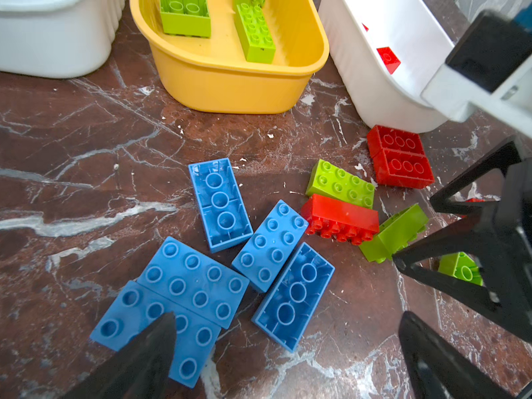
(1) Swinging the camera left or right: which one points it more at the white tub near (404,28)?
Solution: Right.
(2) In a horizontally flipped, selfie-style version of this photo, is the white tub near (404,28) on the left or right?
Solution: Left.
